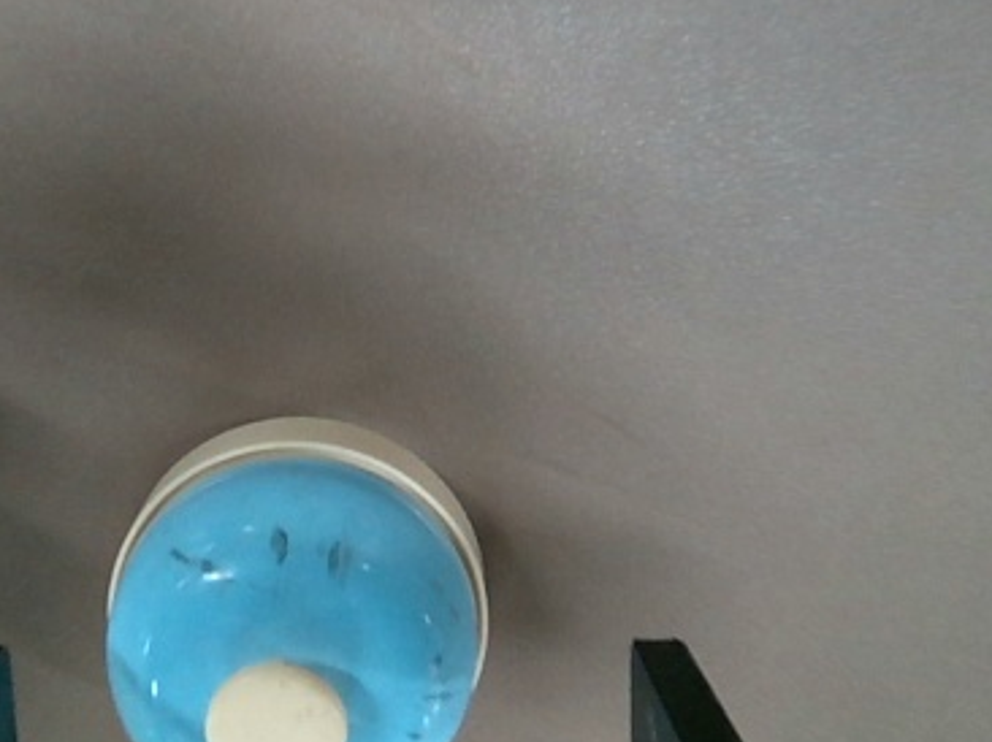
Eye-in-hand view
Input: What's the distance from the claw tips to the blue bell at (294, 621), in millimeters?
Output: 20 millimeters
